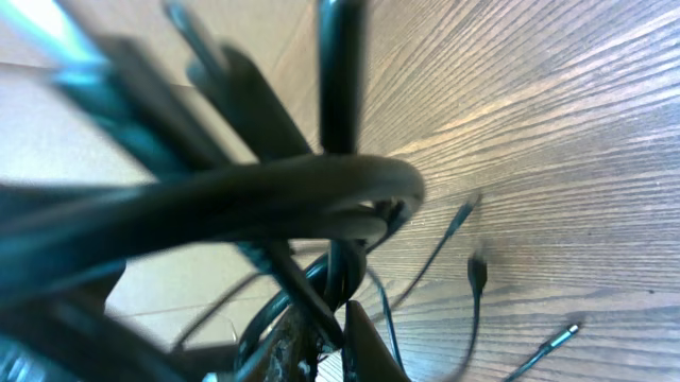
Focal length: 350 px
Estimate the depth separation of point (58, 128) relative to point (632, 218). (Unit: centimetres) Round it.

about 65 cm

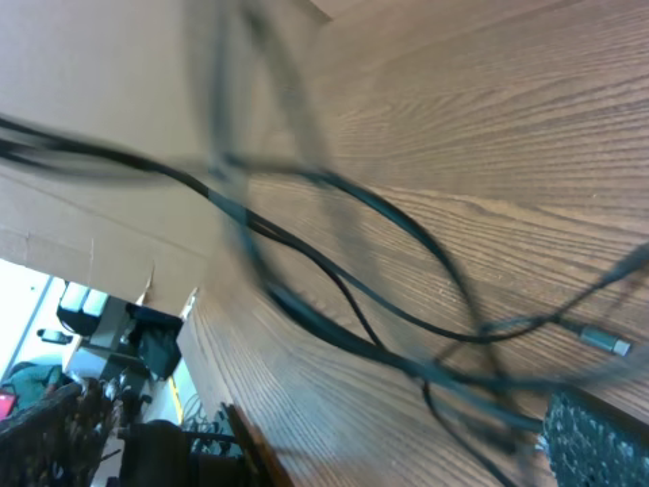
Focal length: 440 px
Estimate the depth separation of point (390, 168) relative to point (536, 234). (Unit: centimetres) Round it.

about 21 cm

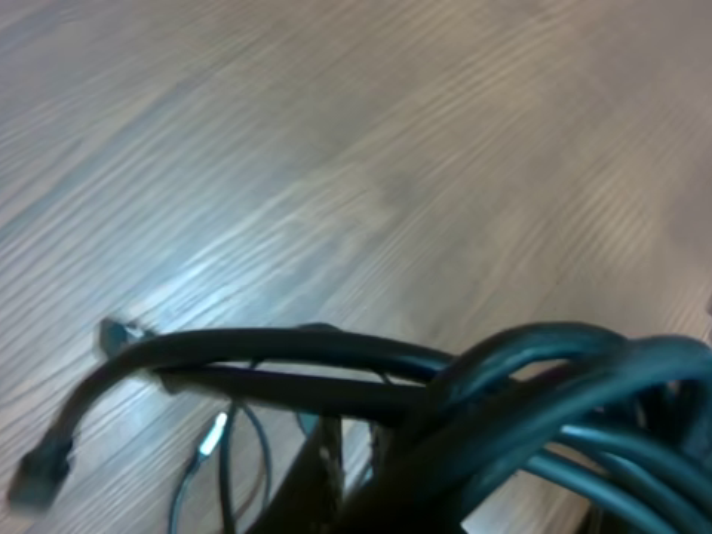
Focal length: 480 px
Estimate the depth separation of point (484, 287) relative to point (111, 212). (Unit: centimetres) Round it.

about 7 cm

